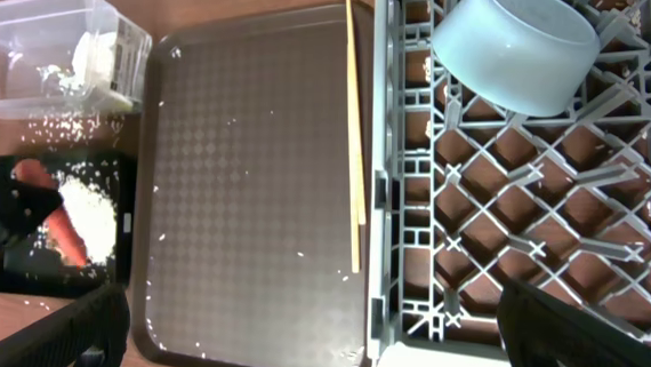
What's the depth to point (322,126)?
40.0 cm

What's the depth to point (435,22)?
36.4 cm

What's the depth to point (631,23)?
32.0 cm

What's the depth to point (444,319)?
33.8 cm

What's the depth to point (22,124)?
54.7 cm

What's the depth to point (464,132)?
35.2 cm

